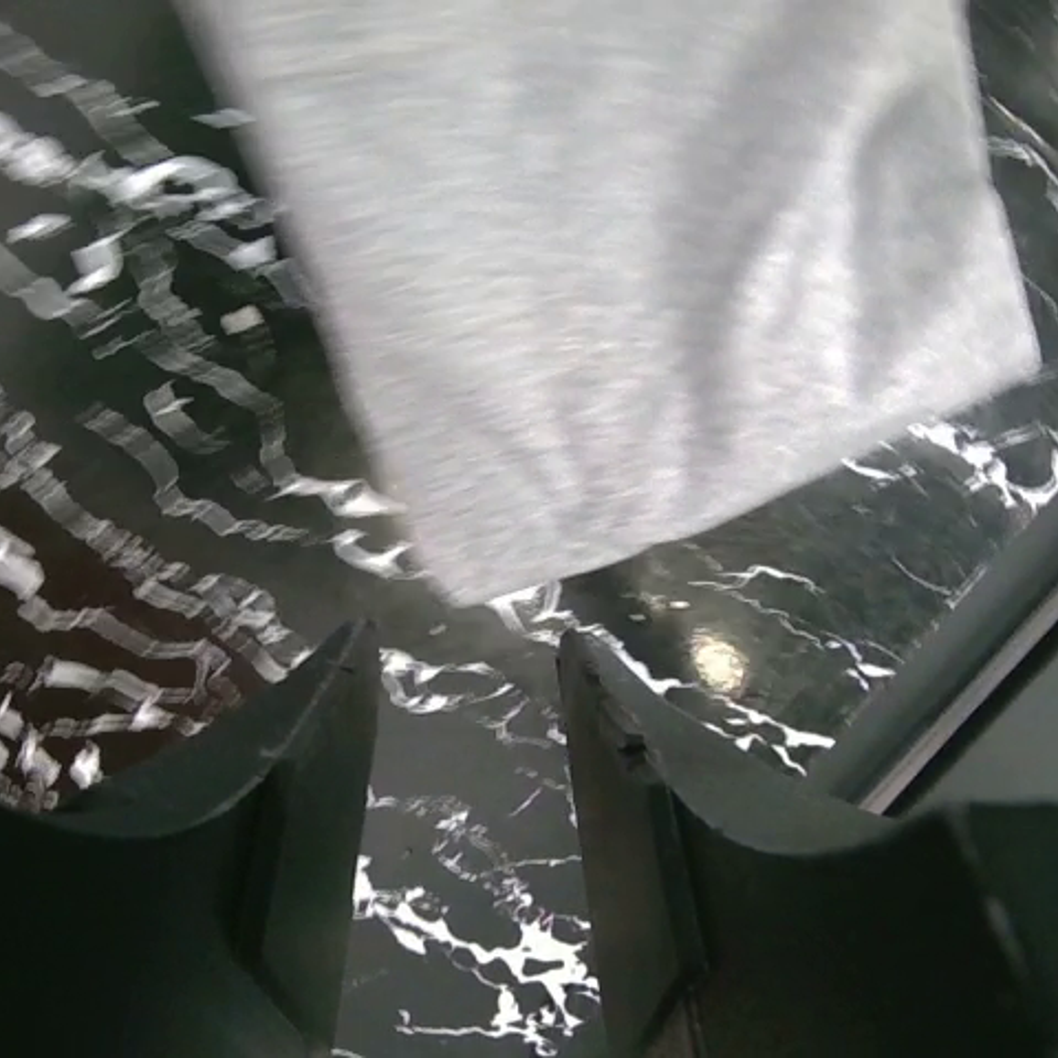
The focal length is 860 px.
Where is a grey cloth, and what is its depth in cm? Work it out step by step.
Pixel: (649, 258)
Edge pixels: (319, 304), (976, 110)
Span in pixels = sqrt((976 - 319)^2 + (304 - 110)^2) = 685 px
Real span: about 19.1 cm
Depth = focal length * real span / span in pixels = 860 * 19.1 / 685 = 24.0 cm
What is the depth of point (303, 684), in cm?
11.2
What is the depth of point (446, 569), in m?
0.28
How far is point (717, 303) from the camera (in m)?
0.25
